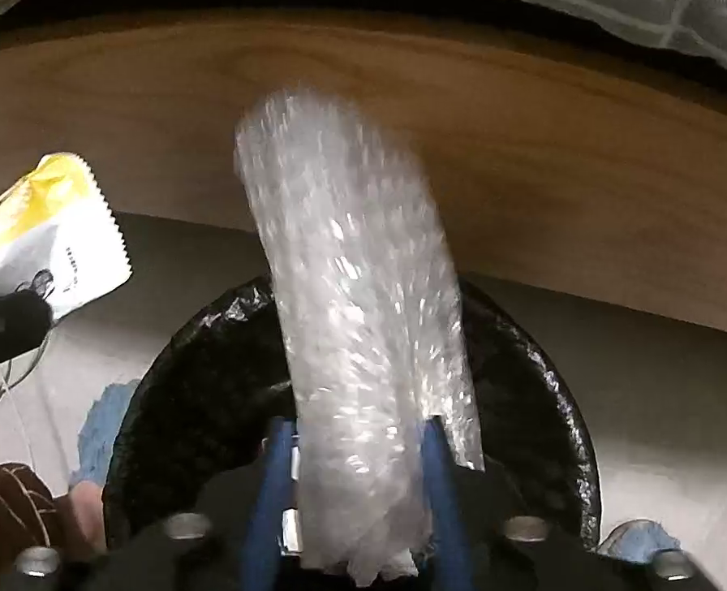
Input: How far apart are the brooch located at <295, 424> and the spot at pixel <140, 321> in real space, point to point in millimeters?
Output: Not in the image
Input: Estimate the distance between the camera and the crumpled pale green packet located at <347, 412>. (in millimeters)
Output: No crumpled pale green packet visible
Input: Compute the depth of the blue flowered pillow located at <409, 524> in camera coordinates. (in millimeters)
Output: Not in the image
